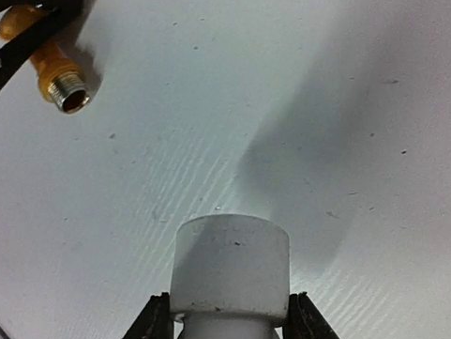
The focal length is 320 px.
lateral gap to the white pipe fitting = Left: 2mm
gripper-frame vertical shift to the white pipe fitting = Up: 18mm
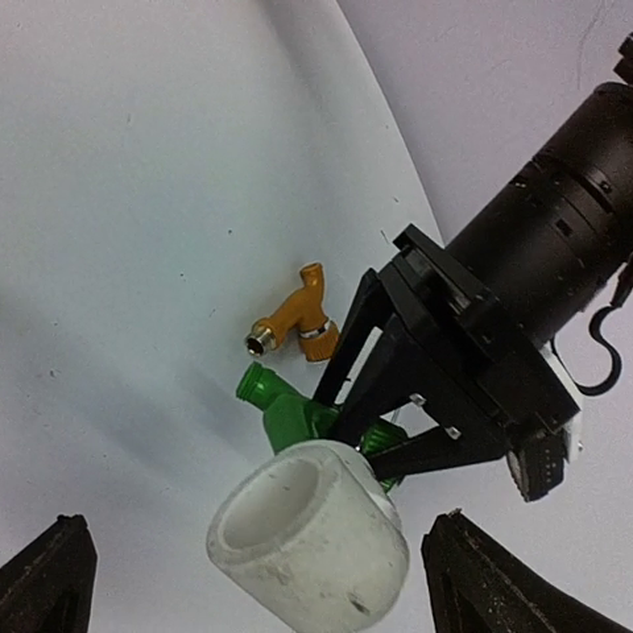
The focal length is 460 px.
lateral gap to the fitting near column 300, row 313 = Right: 33mm
